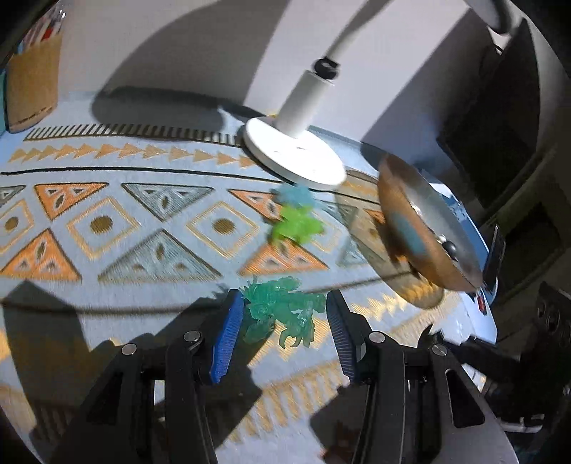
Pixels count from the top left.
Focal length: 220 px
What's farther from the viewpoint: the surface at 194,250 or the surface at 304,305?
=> Of the two, the surface at 194,250 and the surface at 304,305, the farther is the surface at 194,250.
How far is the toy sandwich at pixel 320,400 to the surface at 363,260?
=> I can't spot any toy sandwich.
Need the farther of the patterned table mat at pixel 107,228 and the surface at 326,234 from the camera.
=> Seen from the camera, of the patterned table mat at pixel 107,228 and the surface at 326,234 the further one is the surface at 326,234.
